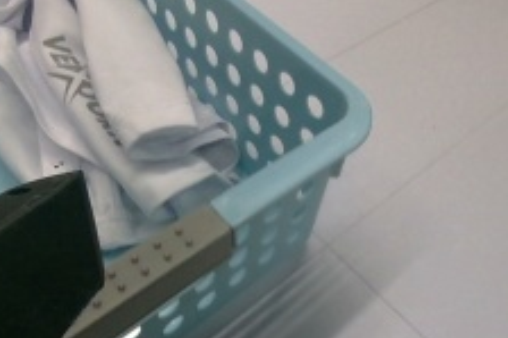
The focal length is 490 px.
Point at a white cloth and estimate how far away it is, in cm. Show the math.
Location: (66, 73)
Edge pixels: (1, 156), (163, 38)
Apparent span = sqrt((163 - 1)^2 + (156 - 38)^2) = 200 px
True span ≈ 8.7 cm
Distance from the camera = focal length * true span / apparent span = 490 * 8.7 / 200 = 21.3 cm
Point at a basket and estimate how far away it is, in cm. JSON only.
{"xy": [295, 112], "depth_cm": 18.3}
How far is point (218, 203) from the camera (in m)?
0.130
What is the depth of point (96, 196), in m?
0.208
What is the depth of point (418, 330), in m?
0.207
